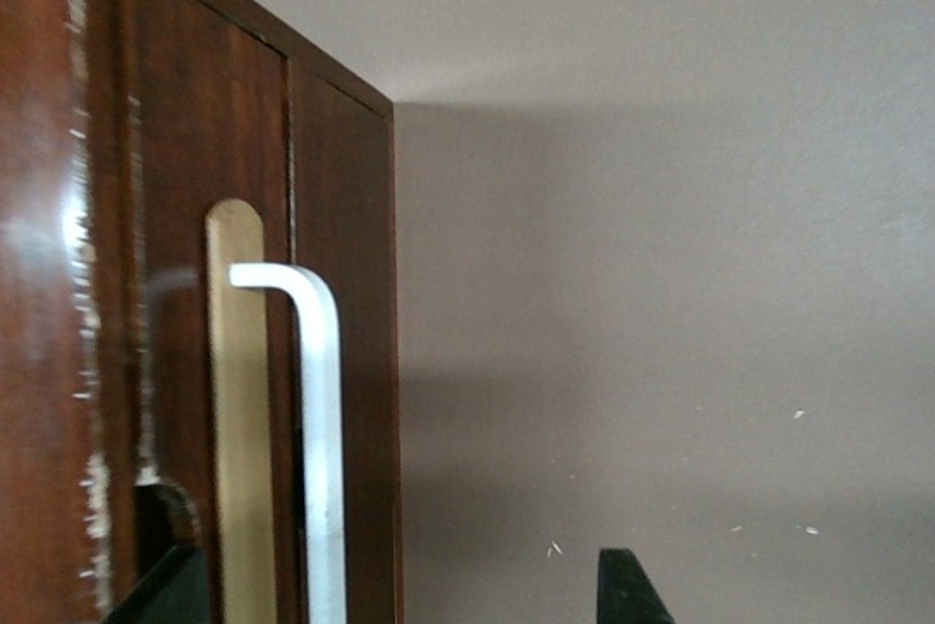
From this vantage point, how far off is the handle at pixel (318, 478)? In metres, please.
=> Roughly 0.202 m.
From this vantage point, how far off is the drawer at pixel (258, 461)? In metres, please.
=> Roughly 0.210 m.
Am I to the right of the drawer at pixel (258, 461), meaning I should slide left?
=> Yes.
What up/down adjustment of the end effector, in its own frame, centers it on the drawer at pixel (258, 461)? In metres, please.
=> Up: 0.017 m.
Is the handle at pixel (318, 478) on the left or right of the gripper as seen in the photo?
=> Left.
